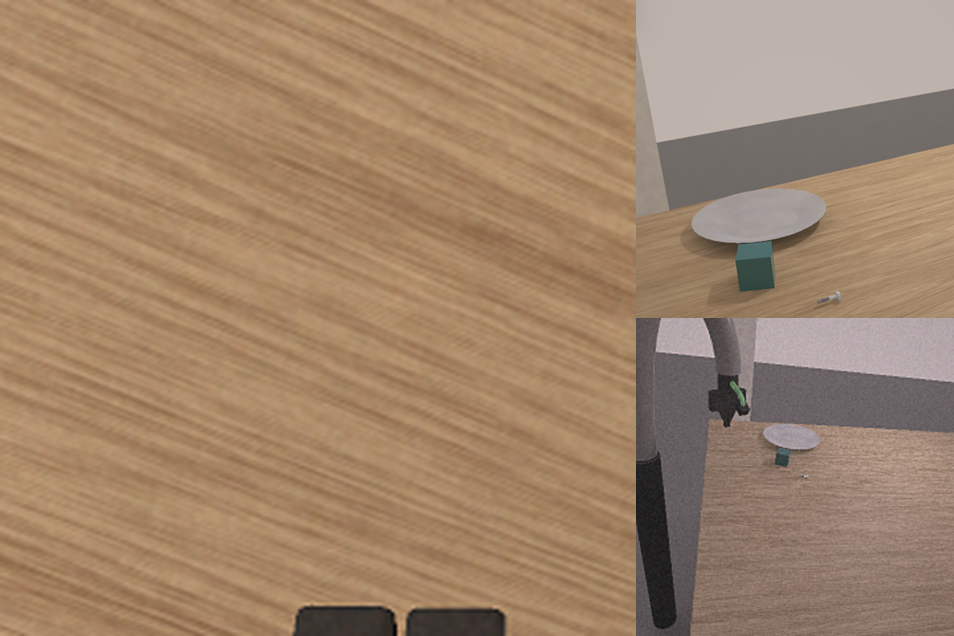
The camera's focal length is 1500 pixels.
I want to know how far the spot at pixel (78, 57) is from the spot at pixel (245, 622).
[A] 4.3 centimeters
[B] 8.8 centimeters
[C] 6.2 centimeters
Answer:
B
What's the range from the camera to the spot at pixel (78, 57)?
[A] 17.2 centimeters
[B] 8.7 centimeters
Answer:
A
Need to know the nearer one: the spot at pixel (467, 228) or the spot at pixel (245, 622).
[A] the spot at pixel (467, 228)
[B] the spot at pixel (245, 622)
Answer:
A
